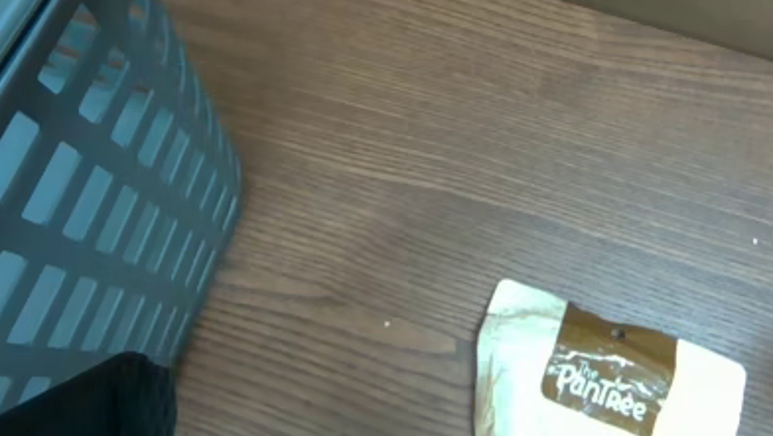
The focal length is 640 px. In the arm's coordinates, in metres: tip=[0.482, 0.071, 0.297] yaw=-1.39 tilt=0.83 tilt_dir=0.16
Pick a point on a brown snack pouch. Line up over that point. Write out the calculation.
Brown snack pouch: at (610, 401)
Going straight down, the gripper lands at: (453, 412)
Offset right in the image ≈ 0.086 m
Offset up in the image ≈ 0.006 m
Image right, in the arm's axes = (cos(yaw), sin(yaw)) = (cos(-1.39), sin(-1.39)) = (0.180, -0.984)
Image up, in the arm's axes = (-sin(yaw), cos(yaw)) = (0.984, 0.180)
Move = offset right × image right + offset up × image up = 0.086 × (0.180, -0.984) + 0.006 × (0.984, 0.180) = (0.021, -0.084) m
Goal = tip + move = (0.482, 0.071) + (0.021, -0.084) = (0.503, -0.013) m
Distance to move = √(0.021² + (-0.084)²) = 0.087 m
Already lined up (within 0.02 m)? 0.087 ≥ 0.02, so no
